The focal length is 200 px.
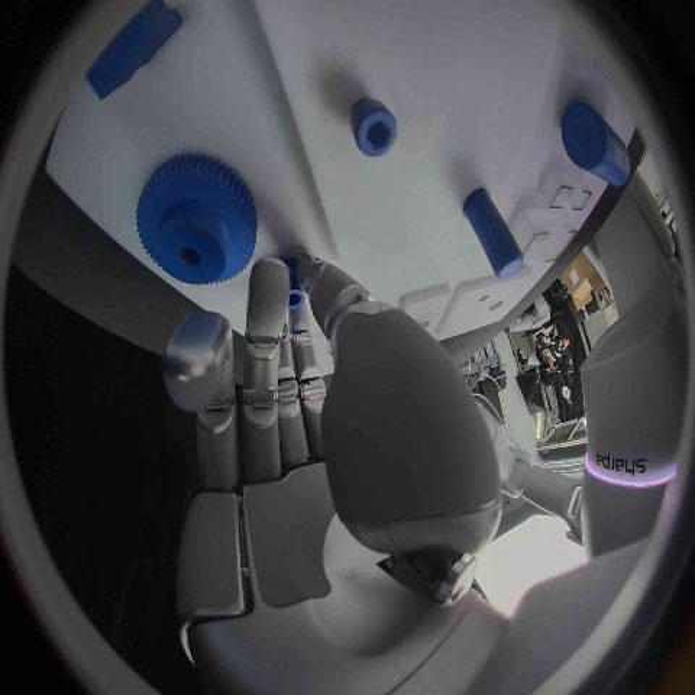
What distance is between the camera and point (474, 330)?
34.1 cm

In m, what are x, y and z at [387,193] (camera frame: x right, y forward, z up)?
(0.020, 0.077, 0.056)

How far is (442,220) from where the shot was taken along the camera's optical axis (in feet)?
0.31

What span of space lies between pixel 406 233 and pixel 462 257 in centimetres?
7.2

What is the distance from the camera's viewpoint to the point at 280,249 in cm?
10.7

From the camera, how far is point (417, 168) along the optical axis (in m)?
0.07

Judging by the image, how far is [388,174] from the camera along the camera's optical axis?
6.9cm

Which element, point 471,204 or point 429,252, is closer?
point 471,204

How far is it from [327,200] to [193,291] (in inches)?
4.21

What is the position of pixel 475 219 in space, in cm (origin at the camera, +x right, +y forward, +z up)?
(6.7, 7.7, 5.1)

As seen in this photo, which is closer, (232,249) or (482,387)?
(232,249)

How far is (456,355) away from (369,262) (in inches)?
18.64

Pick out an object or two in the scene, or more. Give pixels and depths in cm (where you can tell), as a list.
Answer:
- round blue toothed gear [197, 216]: 5.8 cm
- oblong blue pin [491, 233]: 7.0 cm
- hollow blue bushing [374, 126]
- board [435, 87]

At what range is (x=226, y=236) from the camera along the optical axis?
73mm

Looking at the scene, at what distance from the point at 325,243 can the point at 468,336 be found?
14.99 inches

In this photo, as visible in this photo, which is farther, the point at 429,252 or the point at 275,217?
the point at 429,252

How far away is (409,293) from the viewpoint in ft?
0.58

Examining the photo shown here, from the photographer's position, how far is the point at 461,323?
26.0 cm
